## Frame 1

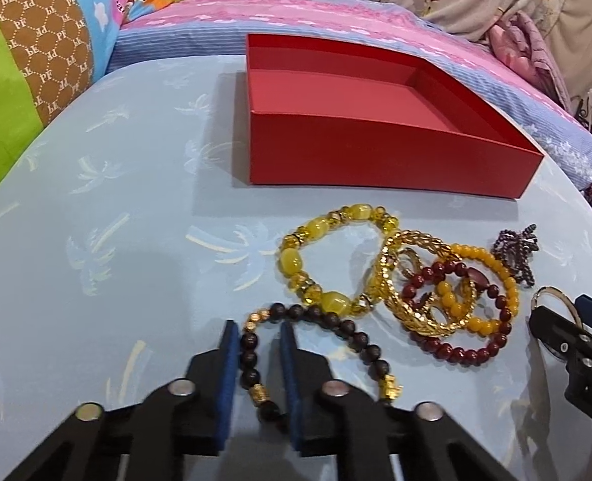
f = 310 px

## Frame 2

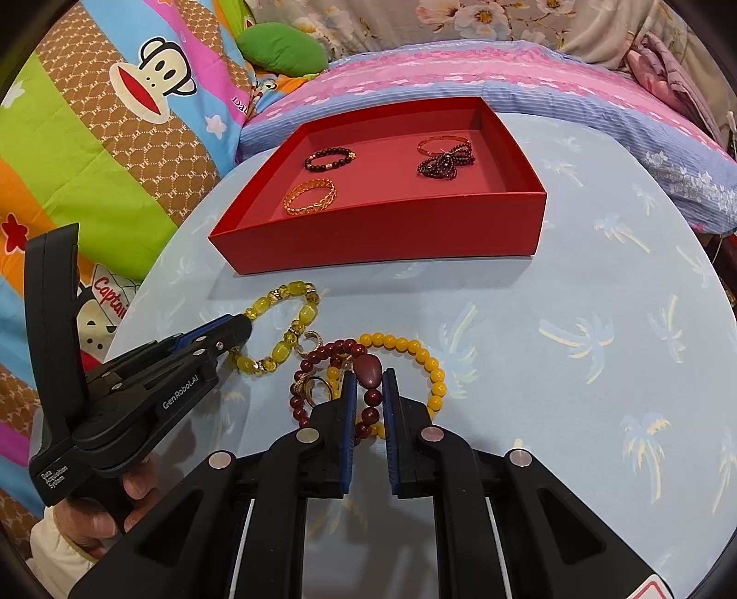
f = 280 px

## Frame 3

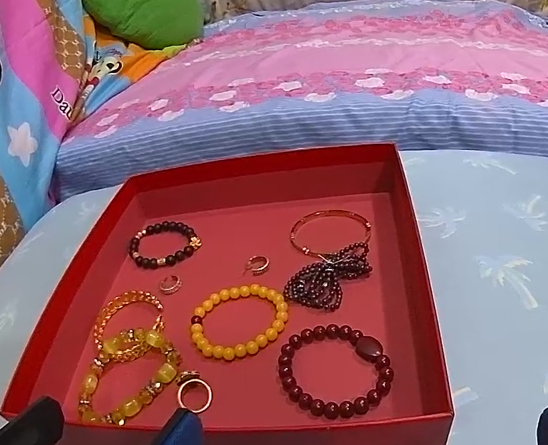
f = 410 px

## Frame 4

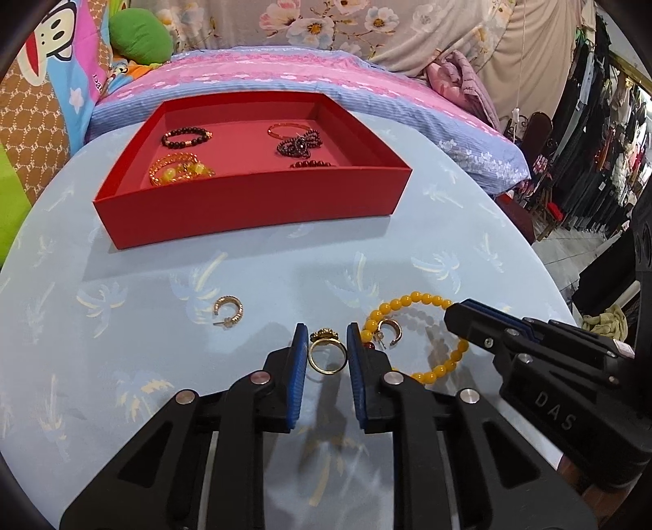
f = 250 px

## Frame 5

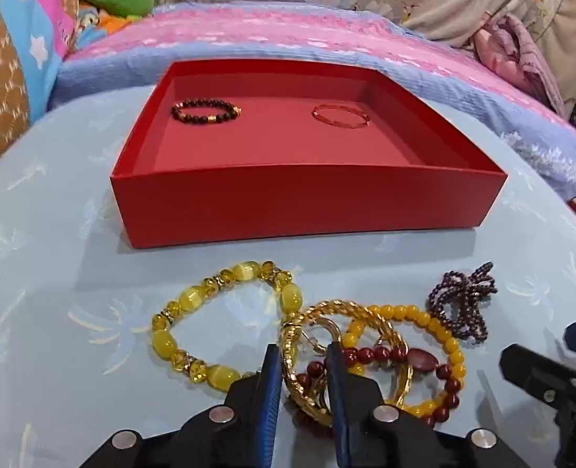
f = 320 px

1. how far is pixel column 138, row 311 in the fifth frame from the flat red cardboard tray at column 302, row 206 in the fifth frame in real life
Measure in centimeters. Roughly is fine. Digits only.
10
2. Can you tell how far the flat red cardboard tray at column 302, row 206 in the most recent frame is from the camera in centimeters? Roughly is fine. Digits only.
17
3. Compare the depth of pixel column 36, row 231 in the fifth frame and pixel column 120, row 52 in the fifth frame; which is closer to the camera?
pixel column 36, row 231 in the fifth frame
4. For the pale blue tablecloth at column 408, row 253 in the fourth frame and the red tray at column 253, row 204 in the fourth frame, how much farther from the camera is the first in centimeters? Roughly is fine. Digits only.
3
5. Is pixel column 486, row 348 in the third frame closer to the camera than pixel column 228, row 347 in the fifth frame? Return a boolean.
false
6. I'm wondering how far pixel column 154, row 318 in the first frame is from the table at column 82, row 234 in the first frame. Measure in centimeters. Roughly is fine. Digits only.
7
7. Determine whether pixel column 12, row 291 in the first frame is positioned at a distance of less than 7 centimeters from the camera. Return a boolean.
false
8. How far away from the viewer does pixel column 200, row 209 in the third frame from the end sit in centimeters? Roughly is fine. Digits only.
38
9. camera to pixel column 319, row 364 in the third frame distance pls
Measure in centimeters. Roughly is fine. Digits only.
22
